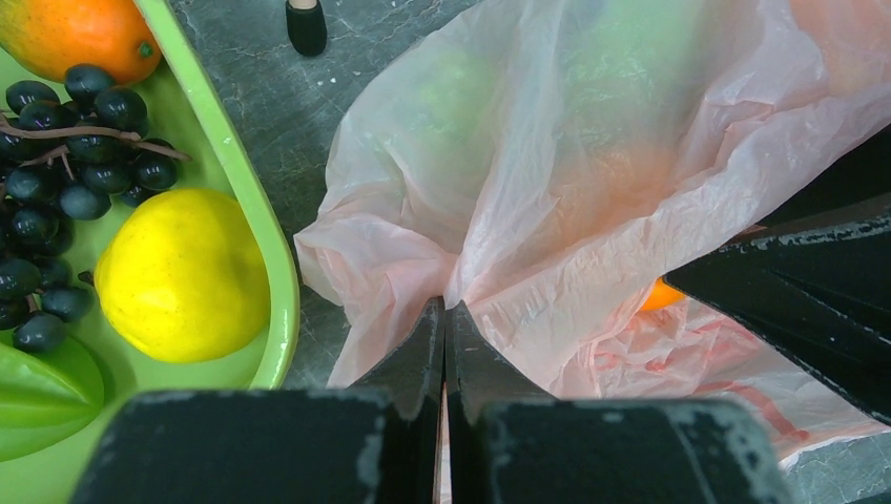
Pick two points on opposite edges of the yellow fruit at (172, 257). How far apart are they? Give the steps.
Real size ≈ 7.0 cm
Edges: (153, 197), (207, 360)
Size in pixels = √((207 - 153)² + (360 - 197)²) = 172 px
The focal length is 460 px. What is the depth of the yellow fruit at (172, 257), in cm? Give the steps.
Distance = focal length · real size / size in pixels = 460 · 7.0 / 172 = 18.7 cm
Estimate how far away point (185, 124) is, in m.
0.24
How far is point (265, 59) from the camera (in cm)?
24.7
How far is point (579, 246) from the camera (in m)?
0.15
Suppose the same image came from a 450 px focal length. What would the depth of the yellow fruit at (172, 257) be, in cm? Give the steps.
Distance = focal length · real size / size in pixels = 450 · 7.0 / 172 = 18.3 cm
